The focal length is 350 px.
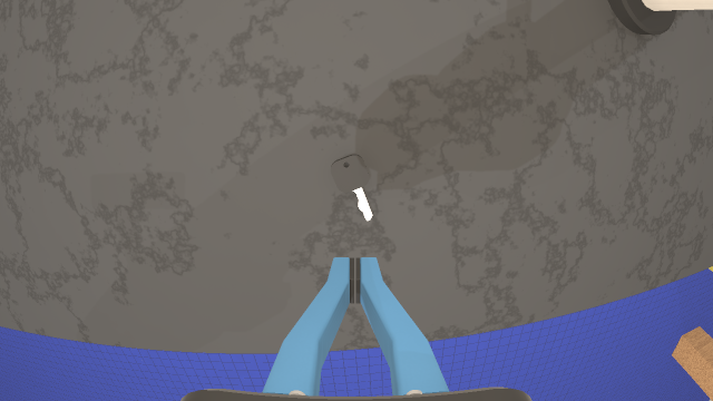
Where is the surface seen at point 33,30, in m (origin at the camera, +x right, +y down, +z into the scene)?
(-0.280, -0.148, 0.190)

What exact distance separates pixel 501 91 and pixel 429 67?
59 millimetres

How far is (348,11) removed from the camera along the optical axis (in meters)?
0.215

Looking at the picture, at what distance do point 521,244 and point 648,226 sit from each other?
0.570ft

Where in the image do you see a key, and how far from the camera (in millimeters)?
(352, 179), 253 millimeters

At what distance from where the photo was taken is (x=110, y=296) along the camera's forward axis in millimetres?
285

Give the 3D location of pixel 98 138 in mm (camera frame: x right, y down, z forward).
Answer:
(-209, -50, 231)

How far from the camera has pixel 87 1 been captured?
0.626 ft

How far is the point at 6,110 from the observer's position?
211 millimetres

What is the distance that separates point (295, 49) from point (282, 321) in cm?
22.6

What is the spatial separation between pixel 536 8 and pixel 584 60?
0.198 ft

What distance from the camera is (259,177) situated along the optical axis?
9.94 inches

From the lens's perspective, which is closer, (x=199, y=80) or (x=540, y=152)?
(x=199, y=80)

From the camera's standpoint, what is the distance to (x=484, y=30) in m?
0.223

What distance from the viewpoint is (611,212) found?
28.2 cm

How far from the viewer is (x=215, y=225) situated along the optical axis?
10.39 inches

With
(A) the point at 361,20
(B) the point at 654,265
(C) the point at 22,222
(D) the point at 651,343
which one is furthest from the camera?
(D) the point at 651,343
